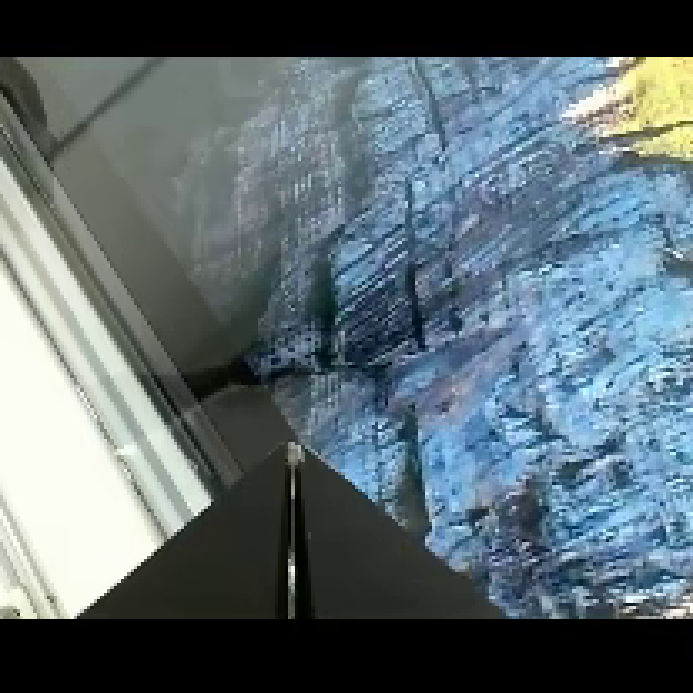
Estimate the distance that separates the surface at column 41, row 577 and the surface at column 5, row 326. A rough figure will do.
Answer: About 189mm.
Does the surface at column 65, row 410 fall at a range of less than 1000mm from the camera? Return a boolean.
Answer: True
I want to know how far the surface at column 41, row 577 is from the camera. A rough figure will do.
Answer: About 500mm.
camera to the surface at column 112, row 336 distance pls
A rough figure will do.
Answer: About 542mm.
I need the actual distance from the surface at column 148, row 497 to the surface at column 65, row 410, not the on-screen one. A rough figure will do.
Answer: About 93mm.
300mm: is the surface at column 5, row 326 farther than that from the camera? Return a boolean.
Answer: True
